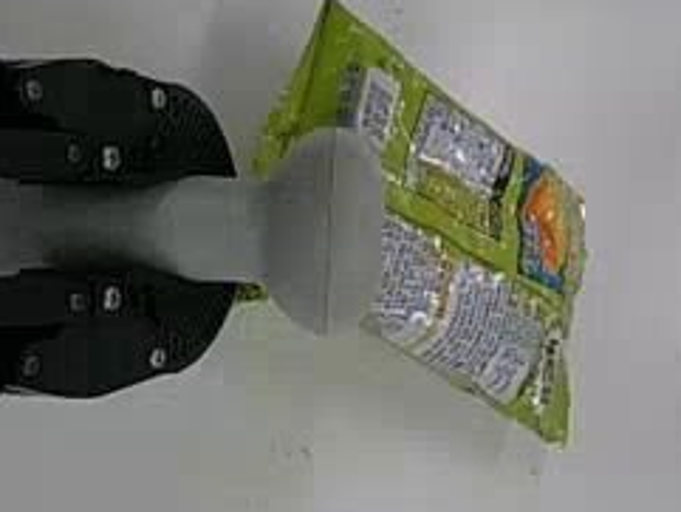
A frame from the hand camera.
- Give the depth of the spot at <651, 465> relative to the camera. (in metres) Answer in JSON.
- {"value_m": 0.445}
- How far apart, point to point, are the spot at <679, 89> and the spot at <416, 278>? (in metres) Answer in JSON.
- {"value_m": 0.394}
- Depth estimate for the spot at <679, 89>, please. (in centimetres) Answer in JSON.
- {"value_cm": 51.7}
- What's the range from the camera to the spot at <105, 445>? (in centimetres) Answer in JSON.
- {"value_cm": 27.0}
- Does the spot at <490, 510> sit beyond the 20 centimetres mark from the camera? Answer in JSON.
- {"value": true}
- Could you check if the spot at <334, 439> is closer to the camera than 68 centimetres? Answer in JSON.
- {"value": true}
